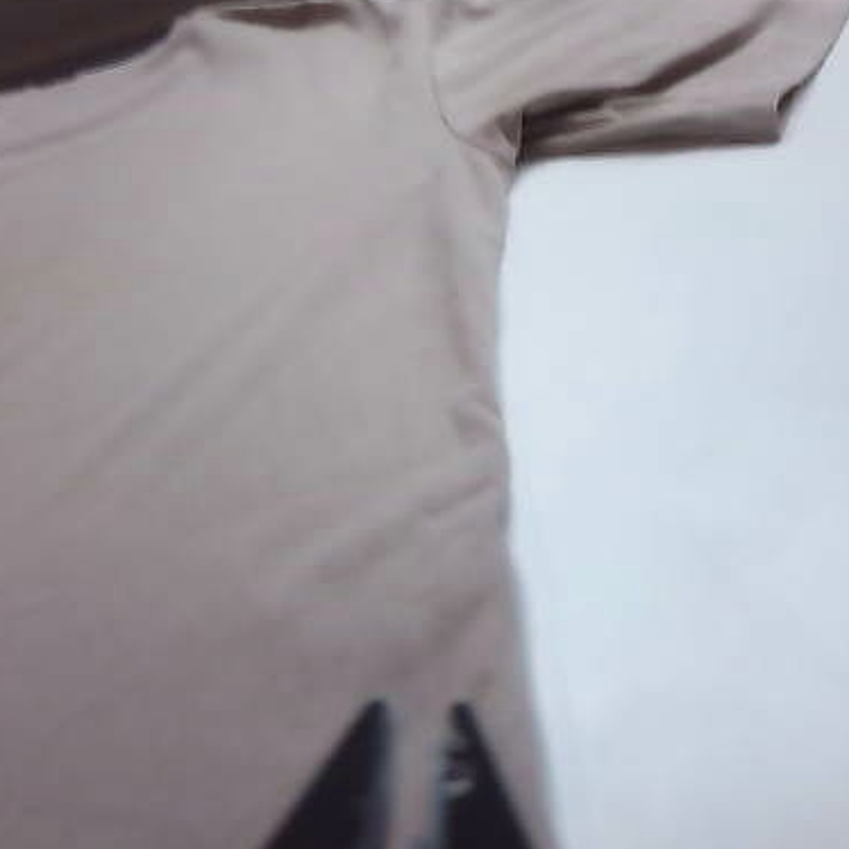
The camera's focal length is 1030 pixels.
To drag the T-shirt at column 139, row 441 toward the middle of the image, which side of it do you hold, right or left?
right

If a hand at the photo's centre reaches for the T-shirt at column 139, row 441, does it go right or left?
left

